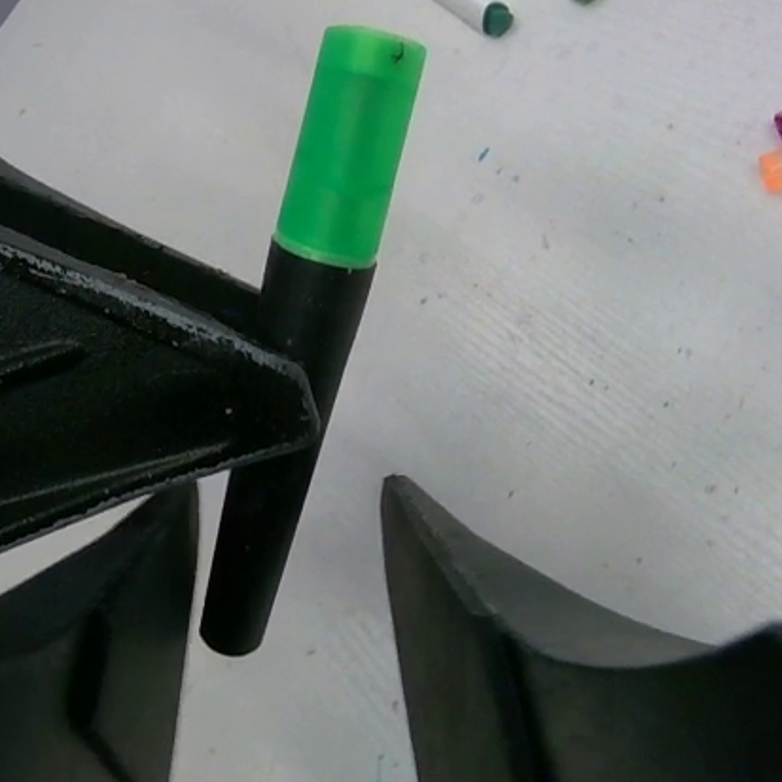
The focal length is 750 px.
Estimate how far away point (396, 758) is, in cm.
24.9
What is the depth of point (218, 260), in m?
0.35
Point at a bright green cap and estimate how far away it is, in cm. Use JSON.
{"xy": [366, 74], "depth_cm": 10.1}
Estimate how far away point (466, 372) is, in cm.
27.4
